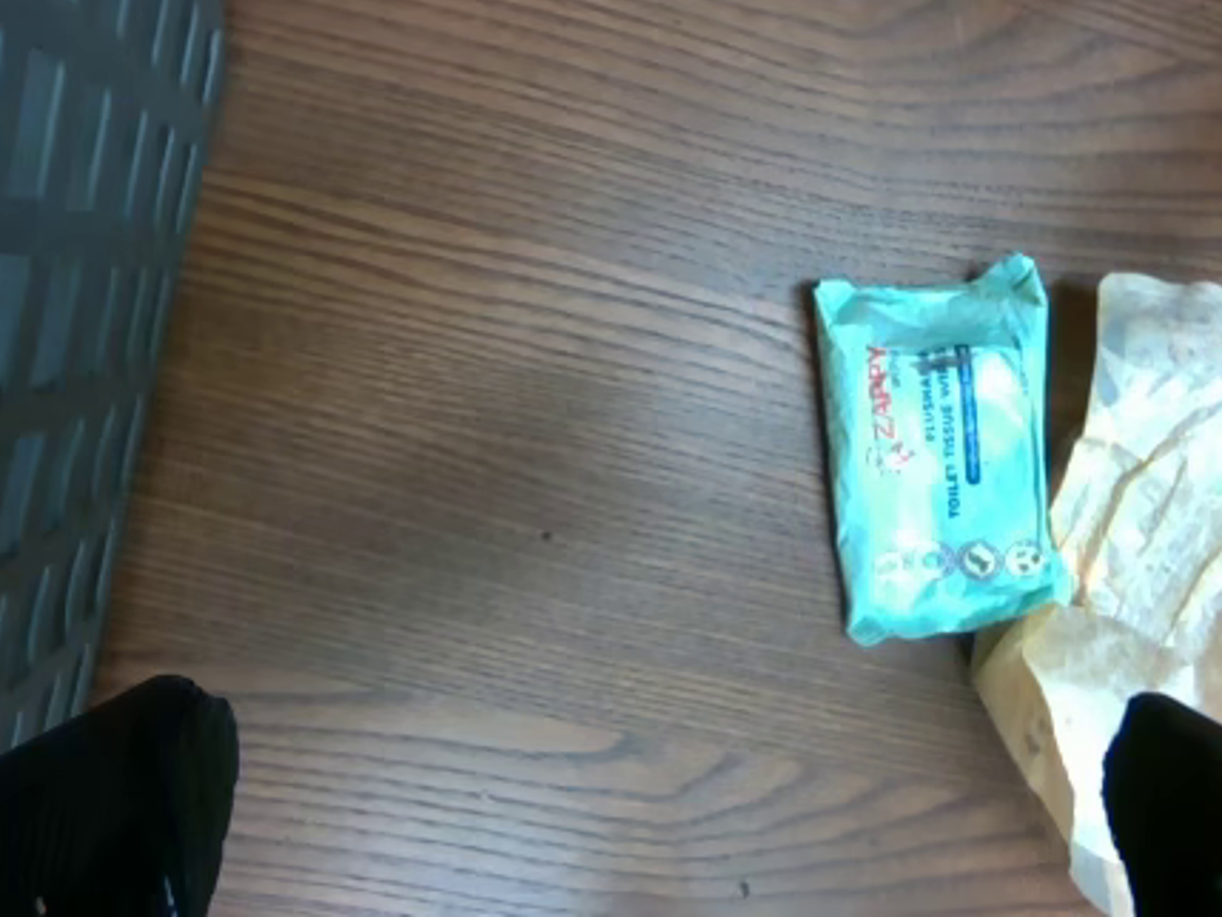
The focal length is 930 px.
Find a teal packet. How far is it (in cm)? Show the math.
Location: (932, 351)
Opposite edges: (930, 288), (960, 631)
Span in the image = √((960 − 930)² + (631 − 288)²) = 344 px
Actual span ≈ 11.9 cm
Distance from the camera = focal length × actual span / span in the image = 930 × 11.9 / 344 = 32.2 cm
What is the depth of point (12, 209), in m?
0.175
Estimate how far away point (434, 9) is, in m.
0.303
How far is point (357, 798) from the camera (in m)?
0.324
